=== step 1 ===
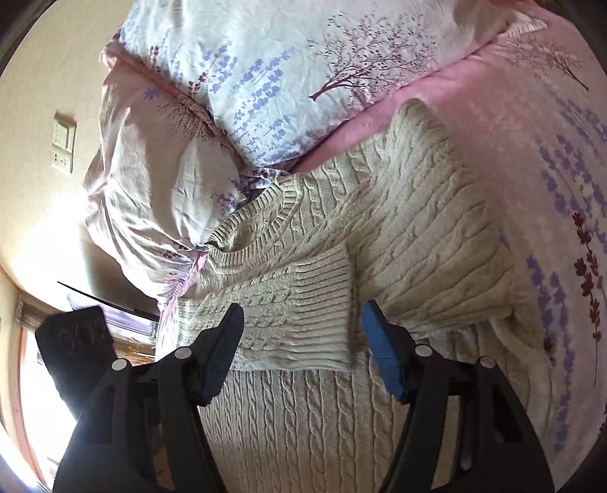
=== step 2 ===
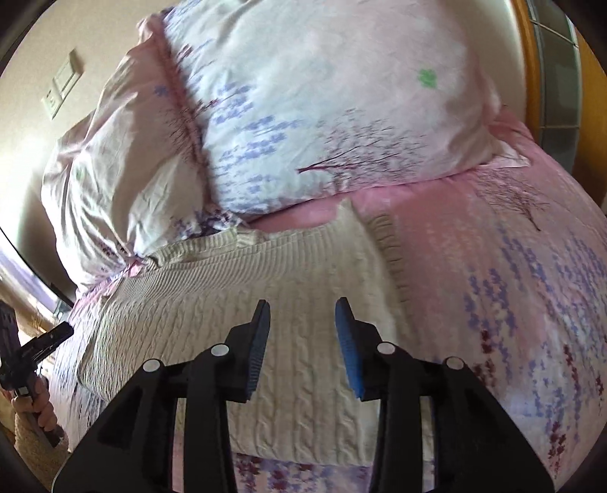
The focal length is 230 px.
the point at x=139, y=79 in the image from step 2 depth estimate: 0.205 m
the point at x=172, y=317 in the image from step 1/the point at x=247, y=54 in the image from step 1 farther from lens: The point at x=172, y=317 in the image from step 1
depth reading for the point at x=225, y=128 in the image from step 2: 0.247 m
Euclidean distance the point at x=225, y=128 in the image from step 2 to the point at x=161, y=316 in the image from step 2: 0.238 m
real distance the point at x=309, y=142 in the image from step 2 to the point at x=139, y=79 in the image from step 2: 0.276 m
